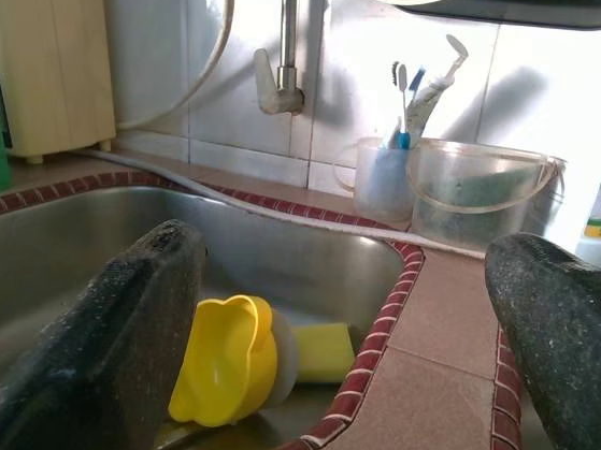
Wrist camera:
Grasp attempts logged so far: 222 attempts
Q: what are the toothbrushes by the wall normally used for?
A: They're normally used for cleaning teeth.
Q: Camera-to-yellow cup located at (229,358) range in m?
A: 0.412m
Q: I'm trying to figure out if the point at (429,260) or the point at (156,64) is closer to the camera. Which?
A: The point at (429,260)
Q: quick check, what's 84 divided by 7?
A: 84 divided by 7 is 12.
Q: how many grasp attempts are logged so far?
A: 222 grasp attempts have been logged so far.
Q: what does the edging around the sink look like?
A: Dark red tiles with pale grout lines
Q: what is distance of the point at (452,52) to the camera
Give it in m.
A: 0.374m
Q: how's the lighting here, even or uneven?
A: It's uneven, with bright glare on the wall at the right and darker areas in the foreground.
